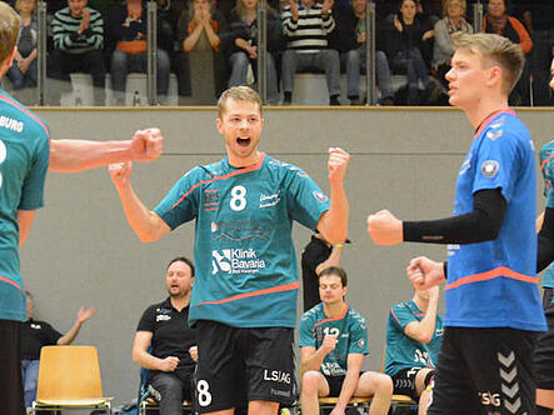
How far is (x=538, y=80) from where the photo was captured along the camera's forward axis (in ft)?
42.0

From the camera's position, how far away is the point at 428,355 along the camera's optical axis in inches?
405

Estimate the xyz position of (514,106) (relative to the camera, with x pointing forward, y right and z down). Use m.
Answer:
(13.04, 2.69, -1.14)

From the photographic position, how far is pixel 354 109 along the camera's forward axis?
12866 millimetres

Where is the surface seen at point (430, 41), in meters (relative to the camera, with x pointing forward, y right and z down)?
(12.58, 1.68, -1.82)

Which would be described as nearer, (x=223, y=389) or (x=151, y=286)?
(x=223, y=389)

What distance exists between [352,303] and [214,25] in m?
3.46

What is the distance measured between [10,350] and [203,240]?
6.89 feet

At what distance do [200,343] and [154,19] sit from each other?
728 cm

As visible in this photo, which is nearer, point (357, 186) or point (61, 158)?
point (61, 158)

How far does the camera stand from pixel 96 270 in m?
12.7

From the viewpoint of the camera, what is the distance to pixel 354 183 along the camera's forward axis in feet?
42.8

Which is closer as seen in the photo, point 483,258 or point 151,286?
point 483,258

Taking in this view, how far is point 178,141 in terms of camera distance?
12633 millimetres

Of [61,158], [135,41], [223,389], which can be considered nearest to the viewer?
[61,158]

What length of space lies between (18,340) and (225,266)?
1893mm

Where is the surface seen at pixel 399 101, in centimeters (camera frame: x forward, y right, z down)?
(1291, 138, -119)

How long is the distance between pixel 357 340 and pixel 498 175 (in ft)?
19.7

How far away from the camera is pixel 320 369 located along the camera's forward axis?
10.1 m

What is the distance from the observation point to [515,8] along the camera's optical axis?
12.8 m

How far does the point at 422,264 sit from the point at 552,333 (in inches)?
49.0

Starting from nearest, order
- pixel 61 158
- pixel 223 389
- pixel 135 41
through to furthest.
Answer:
pixel 61 158, pixel 223 389, pixel 135 41

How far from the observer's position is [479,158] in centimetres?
432
